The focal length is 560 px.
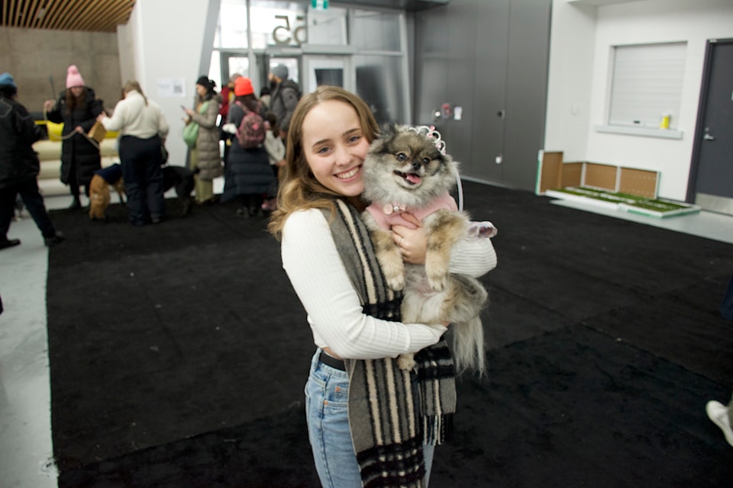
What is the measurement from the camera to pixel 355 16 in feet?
34.9

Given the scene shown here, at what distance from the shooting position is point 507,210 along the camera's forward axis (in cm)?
760

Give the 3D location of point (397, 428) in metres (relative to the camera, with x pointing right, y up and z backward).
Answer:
(0.07, -0.45, -1.36)

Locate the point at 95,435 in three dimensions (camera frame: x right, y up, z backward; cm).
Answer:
(-128, -91, -266)

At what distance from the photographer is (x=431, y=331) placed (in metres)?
1.28

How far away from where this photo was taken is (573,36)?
8195 mm

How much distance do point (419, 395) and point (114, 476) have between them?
165 centimetres

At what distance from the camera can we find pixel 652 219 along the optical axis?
6938 millimetres

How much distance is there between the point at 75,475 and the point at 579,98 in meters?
8.29

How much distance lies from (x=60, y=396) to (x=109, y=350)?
54 cm

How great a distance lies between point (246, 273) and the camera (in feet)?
16.3

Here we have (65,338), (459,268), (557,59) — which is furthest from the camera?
(557,59)

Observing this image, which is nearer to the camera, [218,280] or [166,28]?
[218,280]

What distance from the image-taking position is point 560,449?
2.55 m

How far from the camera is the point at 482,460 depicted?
248cm

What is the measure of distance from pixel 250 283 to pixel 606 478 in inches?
124

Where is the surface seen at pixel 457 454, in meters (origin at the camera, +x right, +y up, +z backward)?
(0.41, -0.95, -2.53)

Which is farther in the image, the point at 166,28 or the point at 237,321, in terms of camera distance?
the point at 166,28

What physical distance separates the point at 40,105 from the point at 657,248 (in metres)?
14.1

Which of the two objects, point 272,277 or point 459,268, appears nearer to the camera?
point 459,268

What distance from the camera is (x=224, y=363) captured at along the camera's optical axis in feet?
11.0

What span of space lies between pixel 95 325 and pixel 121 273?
117cm

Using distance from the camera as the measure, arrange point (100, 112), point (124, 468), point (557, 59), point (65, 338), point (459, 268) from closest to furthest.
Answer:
point (459, 268) → point (124, 468) → point (65, 338) → point (100, 112) → point (557, 59)
